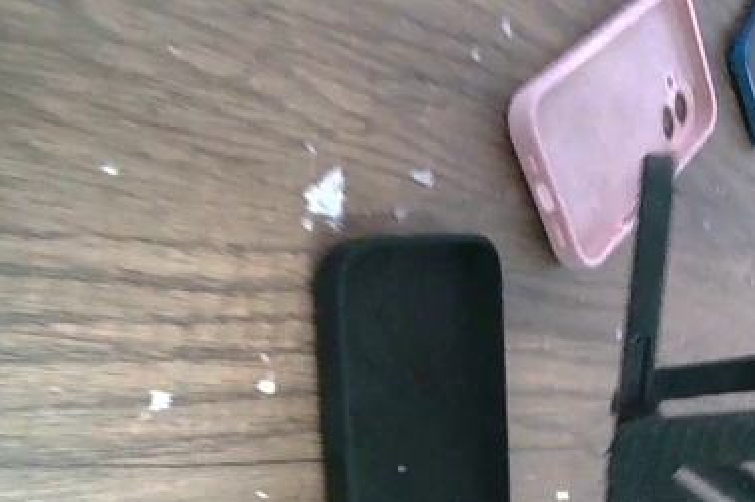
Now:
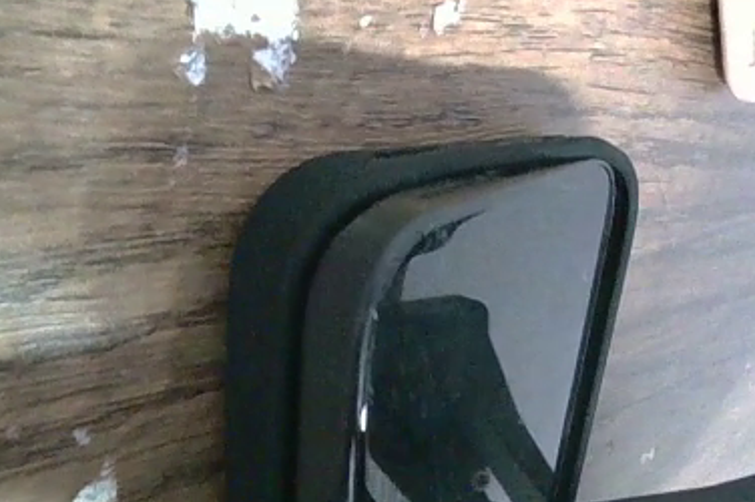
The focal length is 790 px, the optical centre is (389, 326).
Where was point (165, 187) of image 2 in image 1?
[297, 265]
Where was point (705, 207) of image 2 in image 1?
[565, 330]
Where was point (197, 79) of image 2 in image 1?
[309, 228]
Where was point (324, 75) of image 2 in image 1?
[352, 232]
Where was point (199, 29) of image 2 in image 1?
[310, 211]
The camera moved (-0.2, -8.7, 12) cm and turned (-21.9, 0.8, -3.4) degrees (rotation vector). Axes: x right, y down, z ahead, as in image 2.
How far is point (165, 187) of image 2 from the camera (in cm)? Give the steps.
Match in image 1: (297, 265)
Lens distortion: small
With the camera's turn undone = (297, 265) rotated by (21.9, -0.8, 3.4) degrees = (289, -72)
Parallax in y = -72 − 187 = -259 px
Pixels from centre = -72 − 326 = -398 px
Depth = (focal length × move down − pixels from centre × move ahead) ÷ parallax = (790 × (-8.7) − (-398) × 12) ÷ (-259) = (-6873 − (-4776)) ÷ (-259) = -2097 ÷ (-259) = 8.1 cm
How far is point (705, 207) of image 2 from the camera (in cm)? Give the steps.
Match in image 1: (565, 330)
Lens distortion: small
With the camera's turn undone = (565, 330) rotated by (21.9, -0.8, 3.4) degrees = (575, 25)
Parallax in y = 25 − 207 = -182 px
Pixels from centre = 25 − 326 = -301 px
Depth = (focal length × move down − pixels from centre × move ahead) ÷ parallax = (790 × (-8.7) − (-301) × 12) ÷ (-182) = (-6873 − (-3612)) ÷ (-182) = -3261 ÷ (-182) = 17.9 cm
